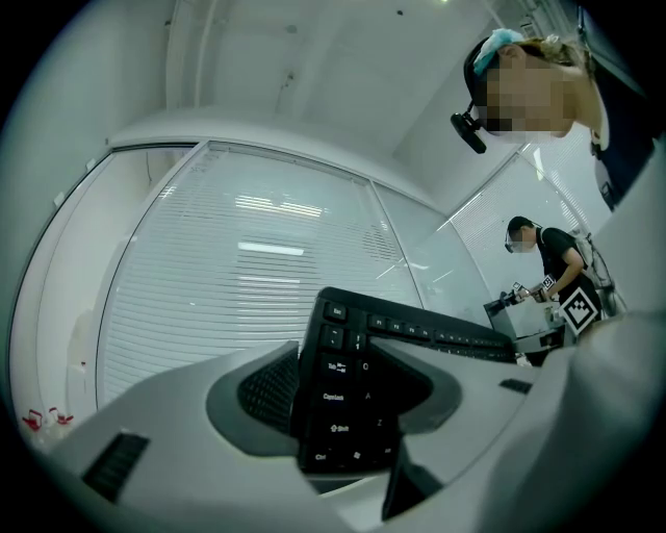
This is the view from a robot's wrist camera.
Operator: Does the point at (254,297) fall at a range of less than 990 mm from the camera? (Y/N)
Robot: Y
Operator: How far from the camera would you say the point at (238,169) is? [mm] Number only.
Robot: 710
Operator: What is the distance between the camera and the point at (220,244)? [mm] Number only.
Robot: 477
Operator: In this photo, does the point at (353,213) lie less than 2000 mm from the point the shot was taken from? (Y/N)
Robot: Y
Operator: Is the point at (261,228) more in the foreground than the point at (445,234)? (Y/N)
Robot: Y
